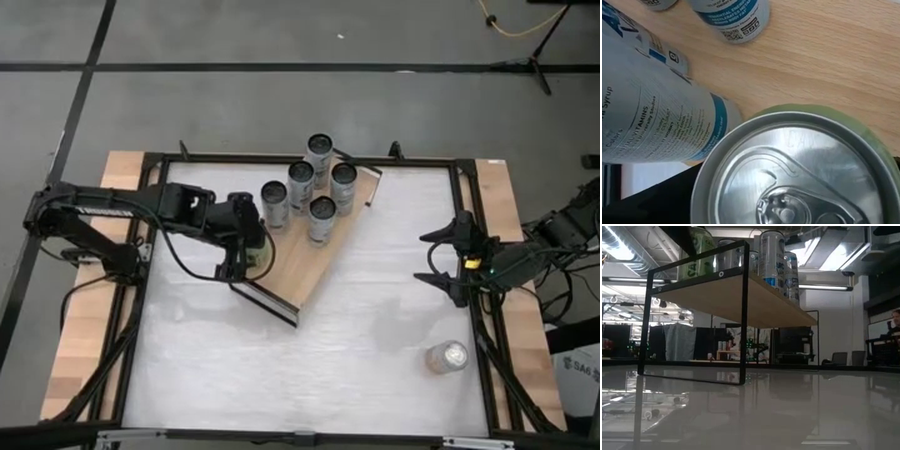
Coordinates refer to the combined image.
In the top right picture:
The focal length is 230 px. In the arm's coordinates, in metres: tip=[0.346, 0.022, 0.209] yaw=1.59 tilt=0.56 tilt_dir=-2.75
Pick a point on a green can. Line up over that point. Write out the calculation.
Green can: pixel (797, 187)
Where the gripper would land: (802, 166)
Error right in the image: about 0.004 m
Error up in the image: about -0.006 m
Image right, in the arm's axes = (cos(yaw), sin(yaw)) = (cos(1.59), sin(1.59)) = (-0.019, 1.000)
Image up, in the arm's axes = (-sin(yaw), cos(yaw)) = (-1.000, -0.019)
Move = error right * image right + error up * image up = 0.004 * (-0.019, 1.000) + (-0.006) * (-1.000, -0.019) = (0.006, 0.004) m
Target = tip + move = (0.346, 0.022) + (0.006, 0.004) = (0.352, 0.026) m
Length of the move = sqrt(0.006^2 + 0.004^2) = 0.007 m
Lined up to begin with (within 0.02 m)? 0.007 < 0.02, so yes
